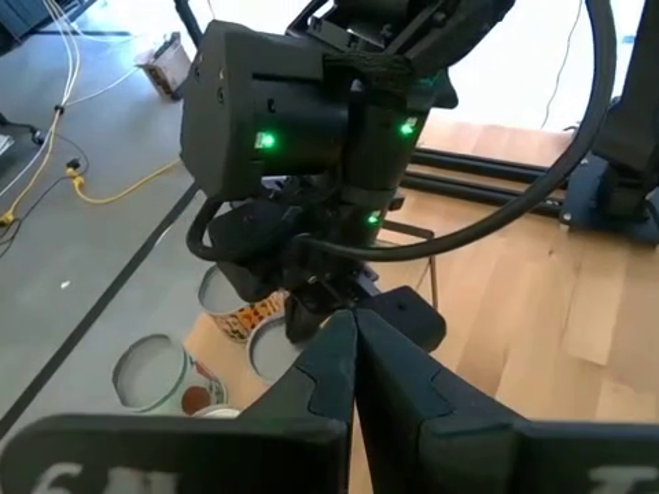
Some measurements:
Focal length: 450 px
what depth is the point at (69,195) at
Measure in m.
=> 2.380m
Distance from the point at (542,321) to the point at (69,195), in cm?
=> 253.1cm
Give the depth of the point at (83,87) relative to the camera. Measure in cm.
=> 312.3cm
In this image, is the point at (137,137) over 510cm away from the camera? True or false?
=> false
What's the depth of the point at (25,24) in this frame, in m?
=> 3.801m
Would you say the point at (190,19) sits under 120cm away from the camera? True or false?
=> false
